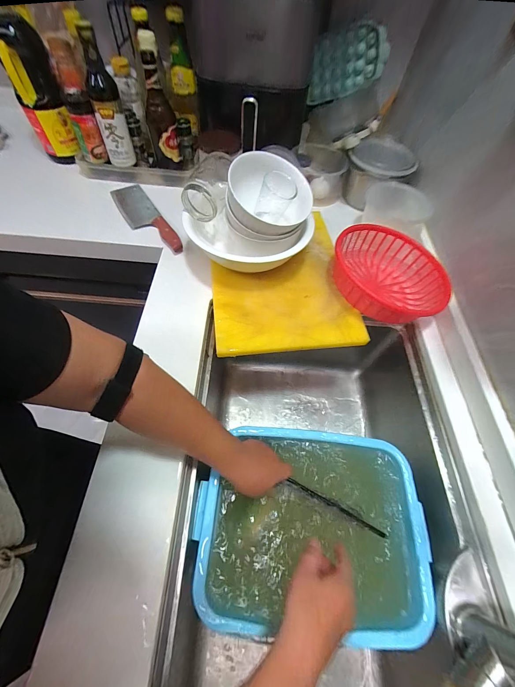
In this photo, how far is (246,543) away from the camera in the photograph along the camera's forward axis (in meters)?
0.409

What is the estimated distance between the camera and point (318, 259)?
0.590m

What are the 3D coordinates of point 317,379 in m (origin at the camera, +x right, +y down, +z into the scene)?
(0.159, 0.095, 0.717)

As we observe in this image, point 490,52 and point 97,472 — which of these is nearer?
point 97,472

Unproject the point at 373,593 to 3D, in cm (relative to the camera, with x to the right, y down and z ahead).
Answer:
(16.4, 35.2, 38.2)

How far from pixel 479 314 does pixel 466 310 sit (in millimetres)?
27

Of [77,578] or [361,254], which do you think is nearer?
[77,578]

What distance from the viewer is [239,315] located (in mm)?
503

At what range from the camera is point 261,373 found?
0.710 metres

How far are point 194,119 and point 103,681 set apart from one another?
3.355 ft

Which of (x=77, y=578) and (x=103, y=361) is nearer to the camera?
(x=103, y=361)

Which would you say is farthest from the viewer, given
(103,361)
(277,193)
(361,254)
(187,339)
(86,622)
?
(361,254)

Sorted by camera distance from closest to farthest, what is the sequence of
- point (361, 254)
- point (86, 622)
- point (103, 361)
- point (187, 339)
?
point (103, 361) < point (86, 622) < point (187, 339) < point (361, 254)

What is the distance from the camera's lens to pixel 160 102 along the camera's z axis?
603 millimetres

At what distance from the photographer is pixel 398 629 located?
356 millimetres

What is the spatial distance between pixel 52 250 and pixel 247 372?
0.535m

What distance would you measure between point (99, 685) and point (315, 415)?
1.731ft

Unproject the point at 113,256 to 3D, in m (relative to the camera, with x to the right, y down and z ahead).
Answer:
(-0.332, -0.200, 0.627)

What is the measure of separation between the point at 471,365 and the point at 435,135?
547mm

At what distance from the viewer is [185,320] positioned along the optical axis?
1.915 ft

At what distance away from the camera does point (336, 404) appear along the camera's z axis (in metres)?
0.688

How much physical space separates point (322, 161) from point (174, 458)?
0.855 m

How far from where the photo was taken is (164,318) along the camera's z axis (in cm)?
61.6
